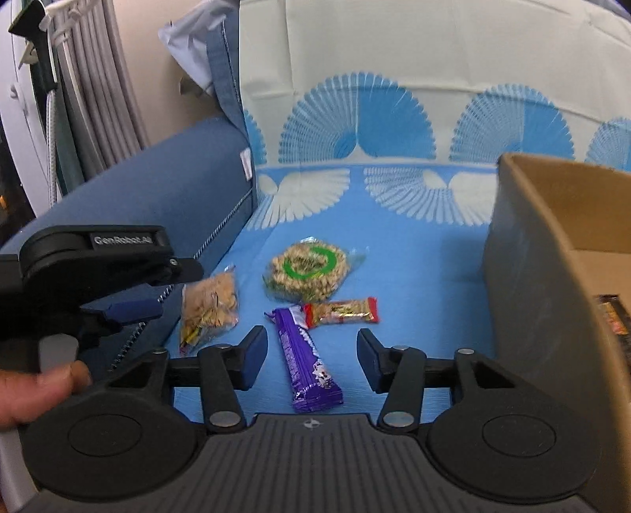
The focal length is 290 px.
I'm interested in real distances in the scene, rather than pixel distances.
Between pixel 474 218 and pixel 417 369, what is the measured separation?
359 millimetres

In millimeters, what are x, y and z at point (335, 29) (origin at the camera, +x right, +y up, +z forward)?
(39, 404, 386)

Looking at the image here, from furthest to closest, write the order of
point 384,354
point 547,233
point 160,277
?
point 160,277, point 547,233, point 384,354

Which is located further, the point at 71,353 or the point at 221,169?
the point at 221,169

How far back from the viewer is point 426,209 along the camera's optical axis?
1.328 feet

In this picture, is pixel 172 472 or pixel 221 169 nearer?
pixel 172 472

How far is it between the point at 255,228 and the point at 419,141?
0.309 meters

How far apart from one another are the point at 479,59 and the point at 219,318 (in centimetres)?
55.2

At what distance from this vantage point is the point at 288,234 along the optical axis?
40.9 cm

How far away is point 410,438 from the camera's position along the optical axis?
5.0 centimetres

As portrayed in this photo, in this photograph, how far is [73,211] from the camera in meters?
0.219

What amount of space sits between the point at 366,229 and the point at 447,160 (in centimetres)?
21.0

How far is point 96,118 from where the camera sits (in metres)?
0.573

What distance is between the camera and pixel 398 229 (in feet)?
1.244

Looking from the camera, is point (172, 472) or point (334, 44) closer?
point (172, 472)

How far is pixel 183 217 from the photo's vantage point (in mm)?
327

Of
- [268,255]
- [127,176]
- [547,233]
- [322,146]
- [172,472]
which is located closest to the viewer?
[172,472]

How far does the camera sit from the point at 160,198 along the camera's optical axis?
297 millimetres

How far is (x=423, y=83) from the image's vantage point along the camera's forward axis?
1.304 ft

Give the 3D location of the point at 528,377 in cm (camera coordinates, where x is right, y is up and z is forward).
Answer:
(13.0, -6.8, 13.2)

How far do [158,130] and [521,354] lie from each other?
0.989 metres

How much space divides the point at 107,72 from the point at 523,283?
102.2cm

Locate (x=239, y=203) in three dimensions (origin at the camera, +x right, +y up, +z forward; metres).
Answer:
(-0.118, 0.099, 0.463)
